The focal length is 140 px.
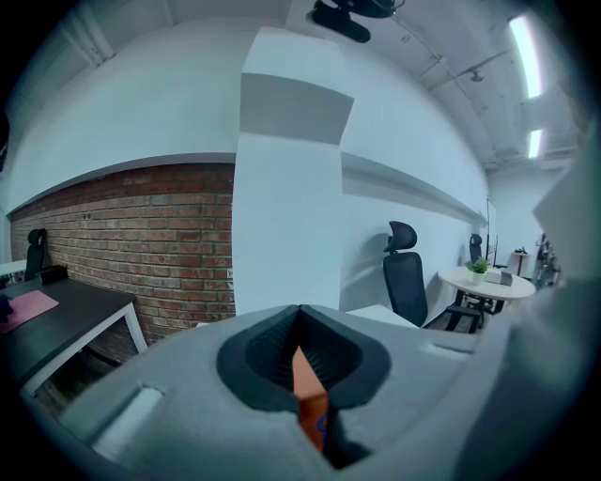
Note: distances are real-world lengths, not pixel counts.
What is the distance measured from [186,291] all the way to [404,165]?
4.457 feet

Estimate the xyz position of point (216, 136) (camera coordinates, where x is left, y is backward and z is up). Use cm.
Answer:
(33.1, -44.7, 39.8)

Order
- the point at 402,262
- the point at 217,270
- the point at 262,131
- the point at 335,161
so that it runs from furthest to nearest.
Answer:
1. the point at 402,262
2. the point at 217,270
3. the point at 335,161
4. the point at 262,131

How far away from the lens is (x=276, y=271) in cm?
48.1

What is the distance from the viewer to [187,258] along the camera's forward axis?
1.817 feet

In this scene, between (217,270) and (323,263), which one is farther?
(217,270)

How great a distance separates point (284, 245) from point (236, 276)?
19.5 centimetres

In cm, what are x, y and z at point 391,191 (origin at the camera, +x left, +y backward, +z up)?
(-61.5, -84.0, 30.9)

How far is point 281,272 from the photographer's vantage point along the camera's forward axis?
0.485 metres

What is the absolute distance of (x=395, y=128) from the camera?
2.177 feet

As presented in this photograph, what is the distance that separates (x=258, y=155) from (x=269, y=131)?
109 millimetres

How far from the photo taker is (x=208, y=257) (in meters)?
0.584

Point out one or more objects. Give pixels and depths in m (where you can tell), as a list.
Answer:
- dark flat-topped desk [55, 323]
- black high-backed swivel office chair [405, 278]: 0.703 m
- small green potted plant [479, 267]
- round white meeting table [488, 286]
- red brick wall [141, 253]

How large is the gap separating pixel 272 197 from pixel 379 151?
2.037 feet

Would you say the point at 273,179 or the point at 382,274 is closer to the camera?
the point at 273,179

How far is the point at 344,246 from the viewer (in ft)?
2.487

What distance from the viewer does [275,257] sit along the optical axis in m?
0.479

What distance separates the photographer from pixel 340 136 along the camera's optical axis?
0.501 metres
